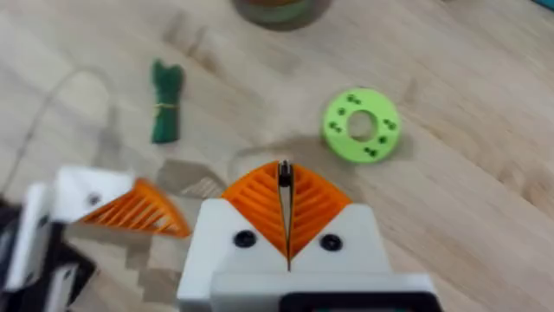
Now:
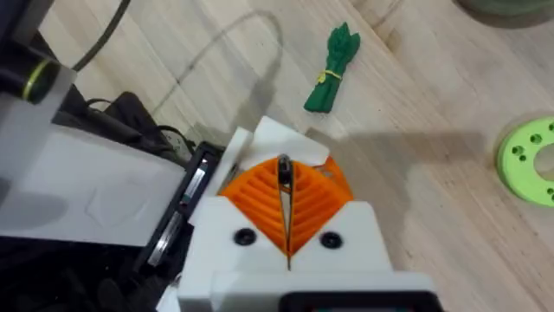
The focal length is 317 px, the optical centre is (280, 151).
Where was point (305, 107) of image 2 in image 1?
[154, 141]
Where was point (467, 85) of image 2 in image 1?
[282, 83]
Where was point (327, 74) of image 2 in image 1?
[160, 107]
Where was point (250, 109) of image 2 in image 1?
[104, 157]
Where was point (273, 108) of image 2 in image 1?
[126, 151]
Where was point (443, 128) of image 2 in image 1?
[275, 124]
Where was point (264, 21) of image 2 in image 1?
[88, 75]
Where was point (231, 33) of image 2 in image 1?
[60, 94]
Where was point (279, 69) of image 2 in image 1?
[118, 114]
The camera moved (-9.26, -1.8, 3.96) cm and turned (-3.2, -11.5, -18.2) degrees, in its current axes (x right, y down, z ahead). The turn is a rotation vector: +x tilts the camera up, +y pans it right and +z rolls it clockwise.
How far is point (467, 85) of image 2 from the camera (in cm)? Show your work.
Match in image 1: (282, 83)
Lens distortion: small
Corrected for the turn = (282, 83) rotated by (3.2, 11.5, 18.2) degrees = (371, 77)
Parallax in x = 371 - 467 = -96 px
Pixels from centre = 371 - 280 = 91 px
Depth = (focal length * move right - pixels from centre * move ahead) / parallax = (317 * (-9.26) - 91 * 3.96) / (-96) = (-2935.42 - 360.36) / (-96) = -3295.78 / (-96) = 34.3 cm
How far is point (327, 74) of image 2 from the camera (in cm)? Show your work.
Match in image 1: (160, 107)
Lens distortion: small
Corrected for the turn = (160, 107) rotated by (3.2, 11.5, 18.2) degrees = (248, 67)
Parallax in x = 248 - 327 = -79 px
Pixels from centre = 248 - 280 = -32 px
Depth = (focal length * move right - pixels from centre * move ahead) / parallax = (317 * (-9.26) - (-32) * 3.96) / (-79) = (-2935.42 - (-126.72)) / (-79) = -2808.7 / (-79) = 35.6 cm
